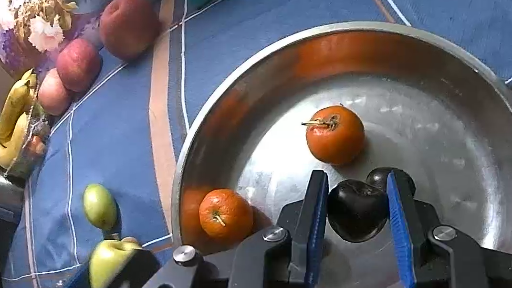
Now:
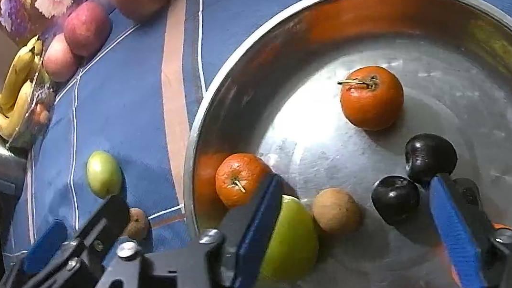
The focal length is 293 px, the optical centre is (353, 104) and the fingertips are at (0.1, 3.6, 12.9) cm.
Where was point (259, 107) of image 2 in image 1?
[236, 145]
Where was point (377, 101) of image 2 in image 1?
[337, 139]
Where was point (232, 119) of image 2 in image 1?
[212, 157]
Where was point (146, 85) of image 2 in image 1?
[135, 121]
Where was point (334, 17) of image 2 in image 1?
[301, 59]
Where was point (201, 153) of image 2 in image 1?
[186, 188]
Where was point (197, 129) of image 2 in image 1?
[181, 166]
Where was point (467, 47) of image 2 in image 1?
[427, 81]
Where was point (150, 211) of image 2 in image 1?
[143, 240]
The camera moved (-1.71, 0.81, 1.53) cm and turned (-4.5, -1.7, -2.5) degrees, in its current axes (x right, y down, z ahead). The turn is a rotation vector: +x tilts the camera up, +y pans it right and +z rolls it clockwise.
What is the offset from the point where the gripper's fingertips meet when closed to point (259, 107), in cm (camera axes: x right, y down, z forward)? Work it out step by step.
Match in image 1: (236, 145)
Lens distortion: too large to triangulate
Estimated depth ≈ 19.0 cm
Right of the camera ≈ -6.4 cm
Down from the camera ≈ 0.2 cm
From the fingertips = (right, down, depth) - fingertips = (-6.4, 0.2, 19.0) - (0.1, 3.6, 12.9) = (-6.5, -3.4, 6.1) cm
Would closing now pinch that exact spot? no
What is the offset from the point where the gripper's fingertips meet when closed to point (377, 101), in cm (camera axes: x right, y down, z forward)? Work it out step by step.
Match in image 1: (337, 139)
Lens distortion: small
Corrected for the turn = (337, 139) rotated by (4.5, 1.7, 2.5) degrees = (345, 115)
Shift in x = 345 - 377 = -32 px
Pixels from centre = 345 - 353 = -8 px
Depth = (focal length * move right - pixels from centre * move ahead) / shift = (293 * (-1.71) - (-8) * 1.53) / (-32) = (-501.03 - (-12.24)) / (-32) = -488.79 / (-32) = 15.3 cm
Right of the camera = (x - centre x) * depth / focal length = (377 - 353) * 15.3 / 293 = 1.3 cm
Down from the camera = (y - centre y) * depth / focal length = (101 - 104) * 15.3 / 293 = -0.2 cm
From the fingertips = (right, down, depth) - fingertips = (1.3, -0.2, 15.3) - (0.1, 3.6, 12.9) = (1.2, -3.8, 2.4) cm
Would closing now pinch that exact spot? no
